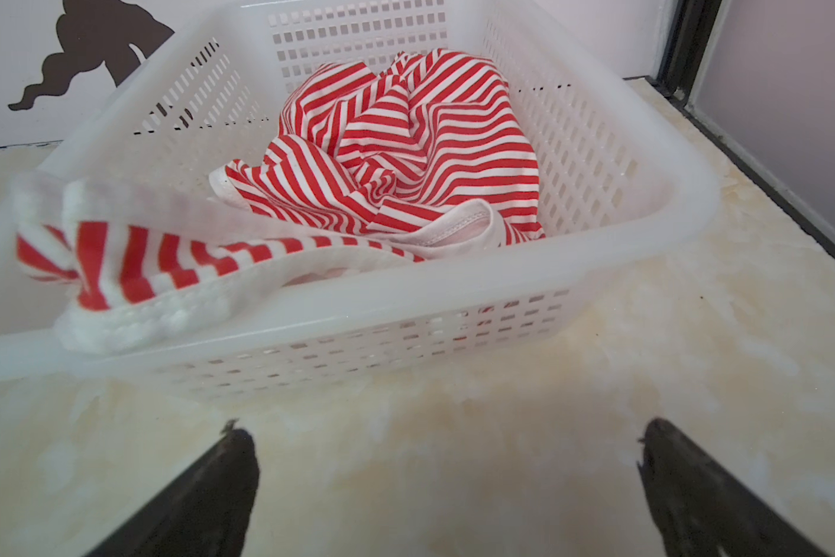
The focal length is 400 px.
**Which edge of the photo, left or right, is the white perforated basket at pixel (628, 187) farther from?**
Left

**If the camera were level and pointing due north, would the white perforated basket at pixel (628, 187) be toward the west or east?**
East

